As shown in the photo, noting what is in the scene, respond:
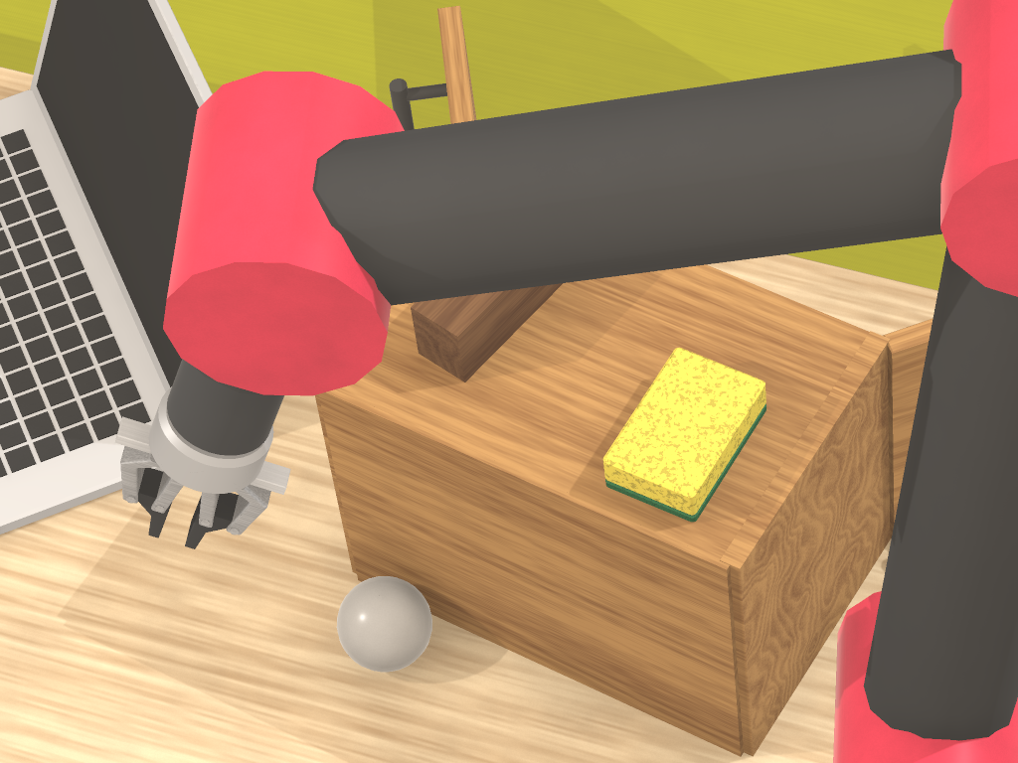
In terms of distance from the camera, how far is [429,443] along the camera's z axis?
7.254ft

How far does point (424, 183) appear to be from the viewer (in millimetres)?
1759

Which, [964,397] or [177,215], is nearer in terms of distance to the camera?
[964,397]

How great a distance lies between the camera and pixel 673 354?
2193mm

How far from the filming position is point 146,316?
2489 millimetres

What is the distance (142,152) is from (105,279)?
0.108 m

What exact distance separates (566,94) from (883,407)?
0.605 m

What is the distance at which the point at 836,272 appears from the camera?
8.202 ft

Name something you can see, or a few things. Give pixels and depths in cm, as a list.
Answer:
- ball (384, 624): 231.0 cm

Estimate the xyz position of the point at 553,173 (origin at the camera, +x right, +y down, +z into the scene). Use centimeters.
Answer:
(1.9, -9.1, 173.2)

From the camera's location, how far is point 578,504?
217.2cm

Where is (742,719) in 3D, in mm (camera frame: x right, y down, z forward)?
(134, 195, 2269)

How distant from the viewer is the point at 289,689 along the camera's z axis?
2351 mm

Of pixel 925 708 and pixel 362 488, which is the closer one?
pixel 925 708

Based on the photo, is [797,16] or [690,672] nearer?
[690,672]

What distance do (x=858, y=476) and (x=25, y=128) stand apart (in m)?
0.664

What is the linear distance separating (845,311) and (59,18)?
0.548 metres

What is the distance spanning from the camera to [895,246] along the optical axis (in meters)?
2.799
